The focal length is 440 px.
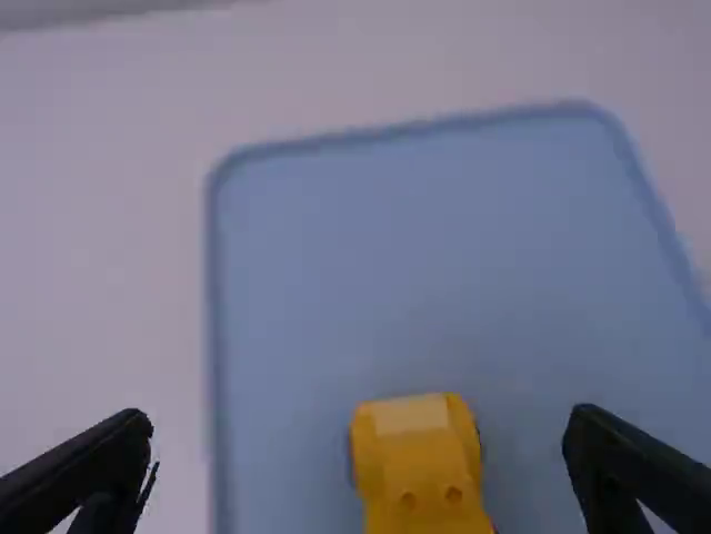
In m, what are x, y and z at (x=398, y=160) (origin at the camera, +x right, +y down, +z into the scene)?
(0.028, -0.074, 0.291)

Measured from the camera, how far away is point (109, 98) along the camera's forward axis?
326 mm

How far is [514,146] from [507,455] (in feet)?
0.64

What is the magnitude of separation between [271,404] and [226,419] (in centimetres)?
2.6

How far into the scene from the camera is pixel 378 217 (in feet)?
0.90

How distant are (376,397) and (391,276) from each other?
0.07 m

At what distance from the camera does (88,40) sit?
35.0 centimetres

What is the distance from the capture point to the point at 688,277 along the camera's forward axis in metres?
0.25

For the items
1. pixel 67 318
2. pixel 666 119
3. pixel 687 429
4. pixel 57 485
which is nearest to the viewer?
pixel 57 485

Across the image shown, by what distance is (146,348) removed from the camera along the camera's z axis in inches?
9.94

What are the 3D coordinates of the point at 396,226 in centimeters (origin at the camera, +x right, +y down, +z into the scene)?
(2.4, -2.9, 27.3)

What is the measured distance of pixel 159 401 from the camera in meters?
0.24

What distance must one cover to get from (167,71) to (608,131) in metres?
0.33

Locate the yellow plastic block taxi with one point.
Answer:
(417,478)

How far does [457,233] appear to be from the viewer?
0.27 m

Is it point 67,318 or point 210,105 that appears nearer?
point 67,318

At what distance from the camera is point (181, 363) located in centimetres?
24.9

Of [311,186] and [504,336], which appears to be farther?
[311,186]
